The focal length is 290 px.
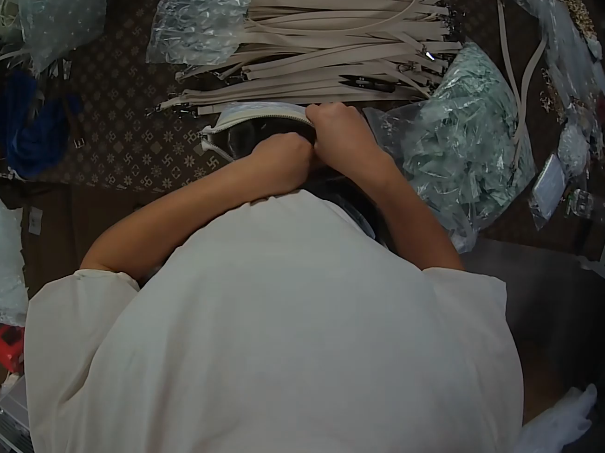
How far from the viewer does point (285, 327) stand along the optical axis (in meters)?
0.16

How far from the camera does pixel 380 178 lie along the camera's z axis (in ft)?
0.97

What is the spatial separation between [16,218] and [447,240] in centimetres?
107.3

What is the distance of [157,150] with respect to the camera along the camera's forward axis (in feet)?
1.60

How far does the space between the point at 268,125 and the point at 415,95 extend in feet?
0.97

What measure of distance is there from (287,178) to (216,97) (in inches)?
10.53

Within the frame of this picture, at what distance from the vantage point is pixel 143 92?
455mm

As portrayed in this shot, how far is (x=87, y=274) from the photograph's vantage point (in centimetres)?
21.6

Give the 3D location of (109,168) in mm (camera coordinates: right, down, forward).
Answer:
(-403, -124, 492)

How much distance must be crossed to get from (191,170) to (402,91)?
424mm

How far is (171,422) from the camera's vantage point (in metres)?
0.12

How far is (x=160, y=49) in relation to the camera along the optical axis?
381 mm

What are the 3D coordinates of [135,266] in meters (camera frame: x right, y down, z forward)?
(-0.173, 0.044, 0.260)

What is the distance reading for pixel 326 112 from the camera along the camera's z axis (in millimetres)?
301

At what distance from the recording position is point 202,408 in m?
0.13

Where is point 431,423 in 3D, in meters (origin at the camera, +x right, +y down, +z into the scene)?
(0.088, 0.122, 0.134)
